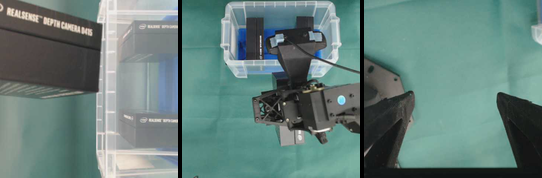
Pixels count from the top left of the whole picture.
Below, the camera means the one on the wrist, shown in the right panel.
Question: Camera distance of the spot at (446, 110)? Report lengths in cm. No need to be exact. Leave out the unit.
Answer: 43

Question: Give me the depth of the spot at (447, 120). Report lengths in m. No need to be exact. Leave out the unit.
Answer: 0.44

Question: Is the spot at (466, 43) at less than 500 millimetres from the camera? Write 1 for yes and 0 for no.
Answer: 1

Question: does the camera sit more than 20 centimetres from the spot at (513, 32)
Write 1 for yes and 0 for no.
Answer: 1

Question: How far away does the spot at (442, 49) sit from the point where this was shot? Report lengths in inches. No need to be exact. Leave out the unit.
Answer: 15

